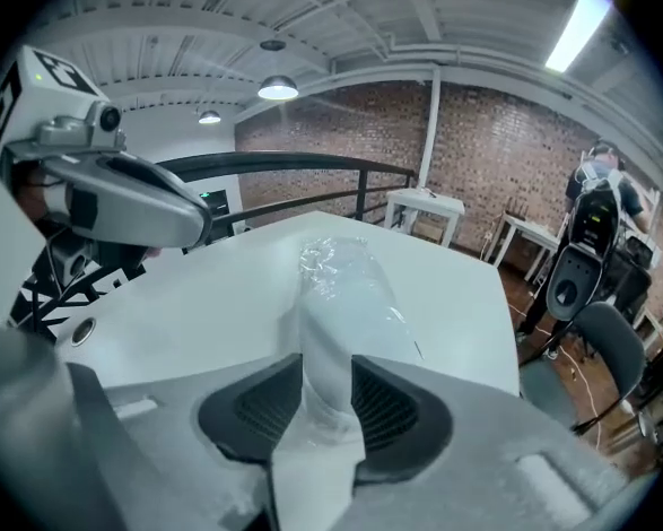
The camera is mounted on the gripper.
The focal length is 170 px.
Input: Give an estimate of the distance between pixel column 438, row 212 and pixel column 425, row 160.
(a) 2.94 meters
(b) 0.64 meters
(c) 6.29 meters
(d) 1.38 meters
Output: d
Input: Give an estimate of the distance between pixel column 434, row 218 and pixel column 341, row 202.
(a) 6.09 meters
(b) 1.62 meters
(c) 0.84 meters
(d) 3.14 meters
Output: b
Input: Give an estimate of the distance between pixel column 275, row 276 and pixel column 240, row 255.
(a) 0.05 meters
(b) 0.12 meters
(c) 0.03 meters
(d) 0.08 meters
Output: b
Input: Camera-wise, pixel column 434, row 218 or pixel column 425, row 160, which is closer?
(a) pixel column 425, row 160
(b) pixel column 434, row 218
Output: a
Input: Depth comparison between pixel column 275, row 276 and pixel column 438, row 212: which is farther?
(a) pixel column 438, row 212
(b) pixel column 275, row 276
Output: a
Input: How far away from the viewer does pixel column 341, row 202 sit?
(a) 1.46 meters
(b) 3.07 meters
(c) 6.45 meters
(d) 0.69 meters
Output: b
